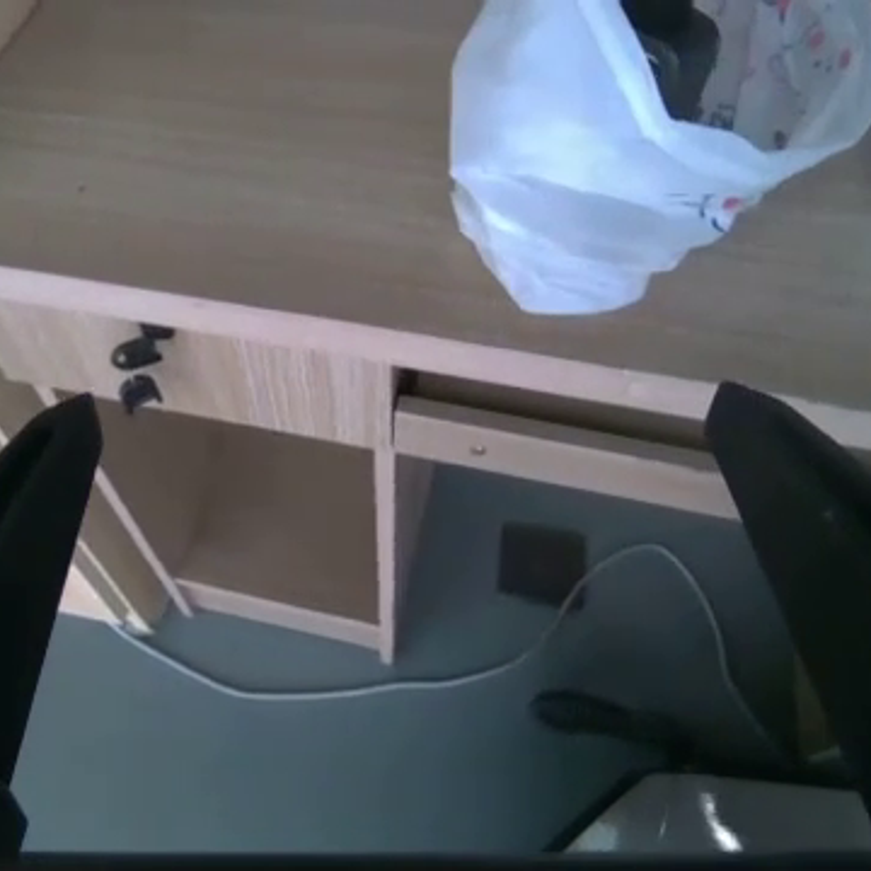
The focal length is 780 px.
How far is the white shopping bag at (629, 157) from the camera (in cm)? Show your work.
Physical size ≈ 17.9 cm
Endpoints: (451, 157), (833, 157)
Apparent size = 833 - 451 = 382 px
Distance from the camera = focal length * physical size / apparent size = 780 * 17.9 / 382 = 36.5 cm
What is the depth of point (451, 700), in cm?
101.4
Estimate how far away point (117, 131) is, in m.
0.505
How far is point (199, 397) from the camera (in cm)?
54.1
